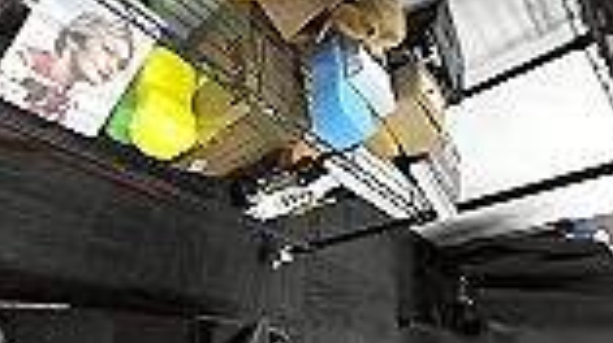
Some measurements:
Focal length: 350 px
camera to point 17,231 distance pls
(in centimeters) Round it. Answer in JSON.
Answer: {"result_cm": 74}
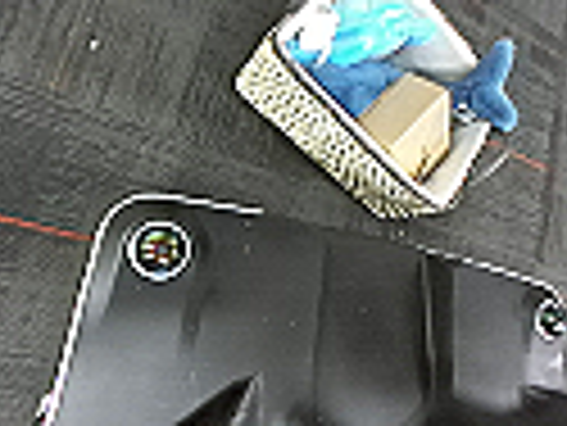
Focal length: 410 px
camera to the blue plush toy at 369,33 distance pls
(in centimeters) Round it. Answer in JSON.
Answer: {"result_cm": 64}
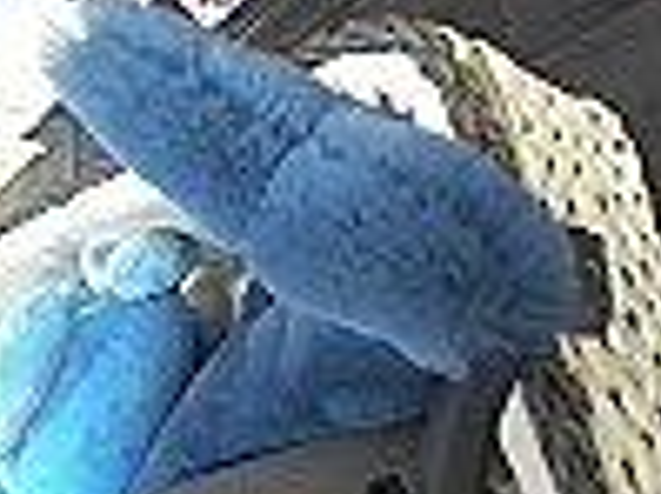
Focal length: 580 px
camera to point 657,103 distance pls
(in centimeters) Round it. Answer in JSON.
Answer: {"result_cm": 70}
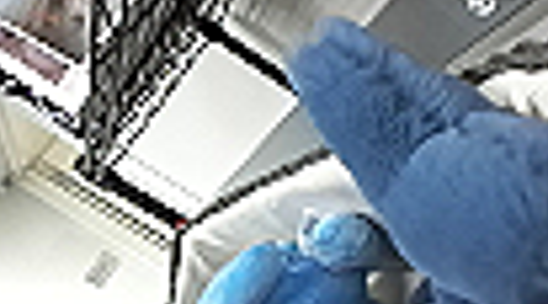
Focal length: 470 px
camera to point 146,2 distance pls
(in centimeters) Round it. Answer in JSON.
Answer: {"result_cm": 46}
